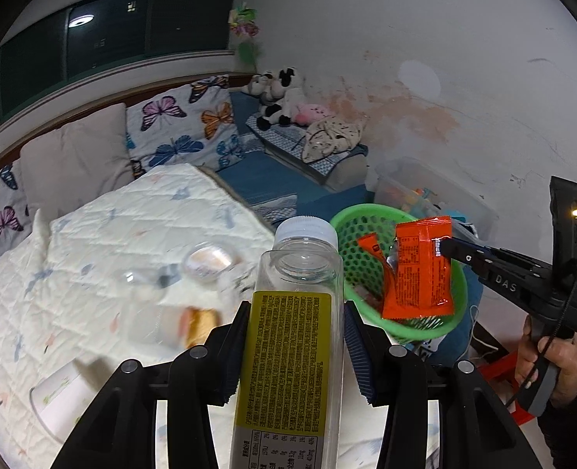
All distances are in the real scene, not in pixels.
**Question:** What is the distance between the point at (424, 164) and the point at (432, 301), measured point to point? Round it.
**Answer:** 84 centimetres

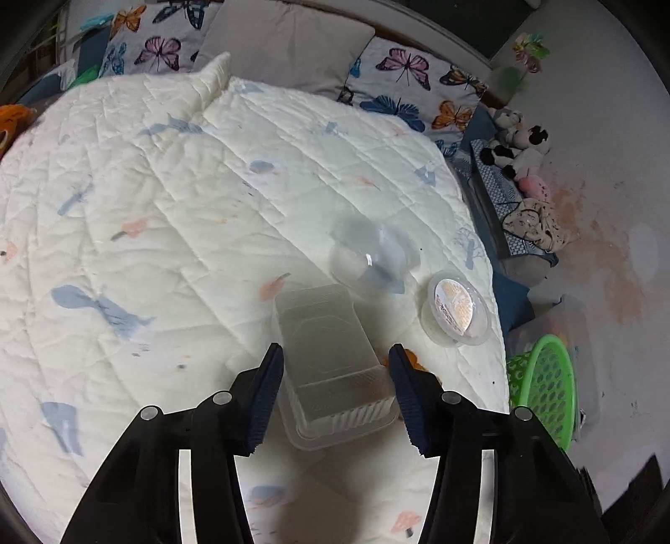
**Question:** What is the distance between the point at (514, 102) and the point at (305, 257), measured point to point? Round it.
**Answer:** 168 centimetres

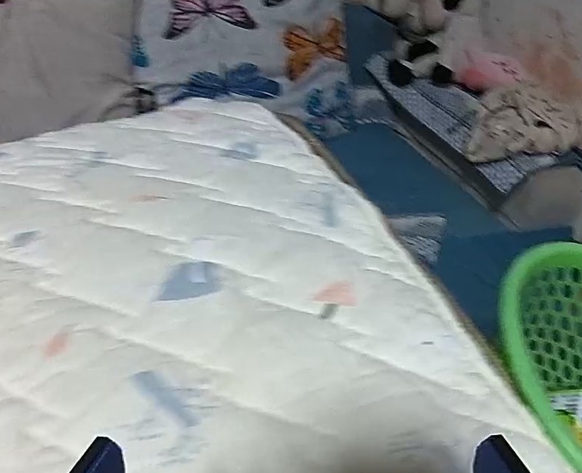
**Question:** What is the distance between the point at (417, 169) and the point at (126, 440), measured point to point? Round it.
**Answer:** 107 centimetres

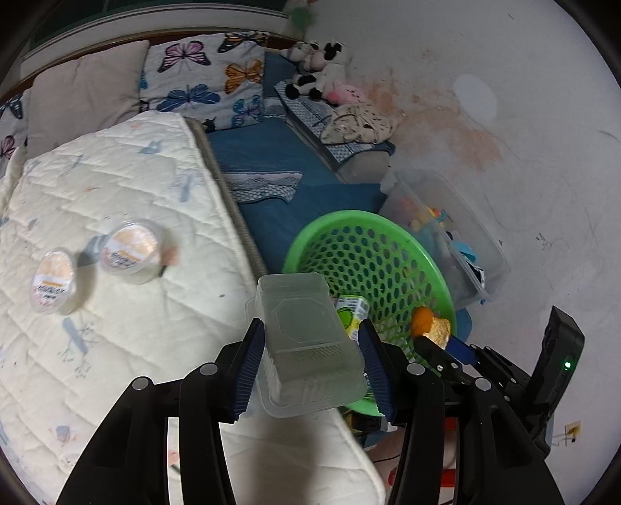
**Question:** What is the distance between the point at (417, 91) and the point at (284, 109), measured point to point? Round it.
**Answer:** 68 centimetres

